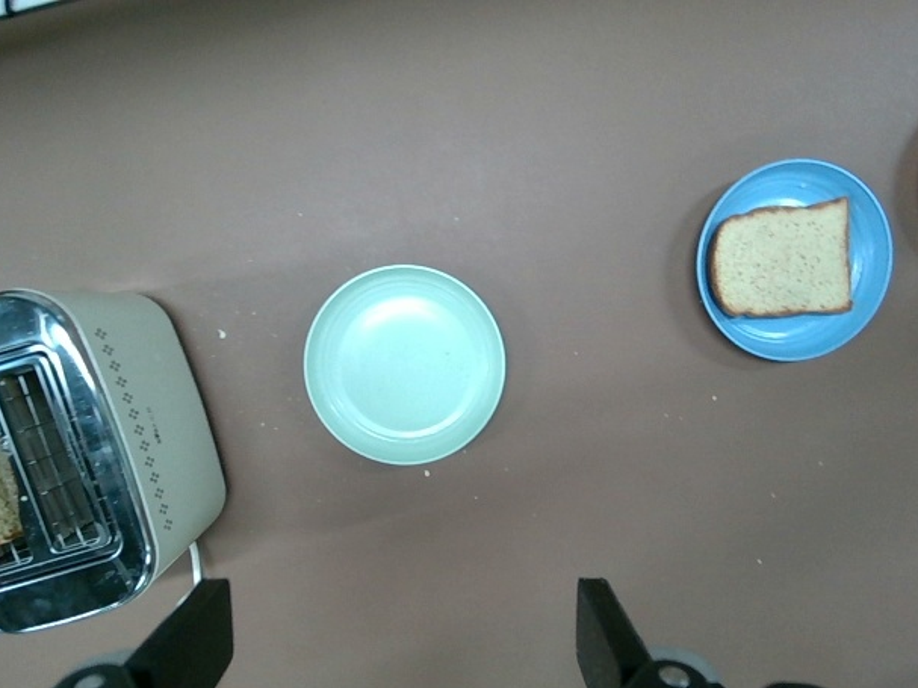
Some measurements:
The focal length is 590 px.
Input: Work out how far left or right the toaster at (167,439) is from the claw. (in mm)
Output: left: 226 mm
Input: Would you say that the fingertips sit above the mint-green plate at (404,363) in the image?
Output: no
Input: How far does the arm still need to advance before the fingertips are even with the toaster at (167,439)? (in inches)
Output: 13.1 in
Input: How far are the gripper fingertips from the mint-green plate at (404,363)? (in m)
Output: 0.440 m
